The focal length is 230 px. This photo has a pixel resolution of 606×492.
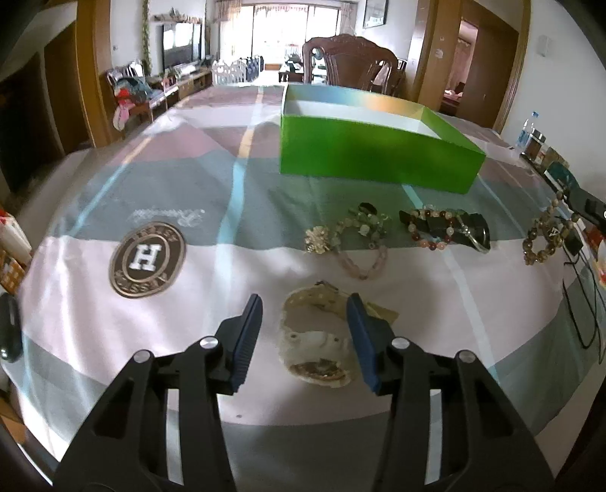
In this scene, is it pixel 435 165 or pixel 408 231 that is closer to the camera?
pixel 408 231

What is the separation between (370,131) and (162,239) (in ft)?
0.751

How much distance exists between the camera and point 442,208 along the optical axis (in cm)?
25.0

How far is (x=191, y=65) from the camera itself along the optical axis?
10.534ft

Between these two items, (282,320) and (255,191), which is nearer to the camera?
(282,320)

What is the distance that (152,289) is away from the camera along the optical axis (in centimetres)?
14.9

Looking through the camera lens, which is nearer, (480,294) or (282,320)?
(282,320)

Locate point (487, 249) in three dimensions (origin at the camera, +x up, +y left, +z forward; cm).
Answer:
(-1.1, -20.1, 19.6)

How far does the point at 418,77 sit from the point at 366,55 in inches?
55.39

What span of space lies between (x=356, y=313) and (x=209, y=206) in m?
0.176

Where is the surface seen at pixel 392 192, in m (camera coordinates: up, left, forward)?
(0.057, -0.105, 0.258)

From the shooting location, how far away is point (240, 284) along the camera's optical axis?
0.162 m

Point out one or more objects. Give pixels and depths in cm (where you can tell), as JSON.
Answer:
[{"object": "empty green box", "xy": [378, 159], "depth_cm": 24.4}, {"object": "red-brown bracelet", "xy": [435, 230]}, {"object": "carved wooden chair", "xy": [353, 60], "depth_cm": 80.7}, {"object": "pink bracelet", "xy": [364, 265]}]

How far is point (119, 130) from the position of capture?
195.4 centimetres

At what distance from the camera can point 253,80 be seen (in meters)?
4.026

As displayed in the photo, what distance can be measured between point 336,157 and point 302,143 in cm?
4.1

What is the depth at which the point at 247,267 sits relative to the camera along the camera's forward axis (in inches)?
6.79

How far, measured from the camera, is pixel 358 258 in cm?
18.8
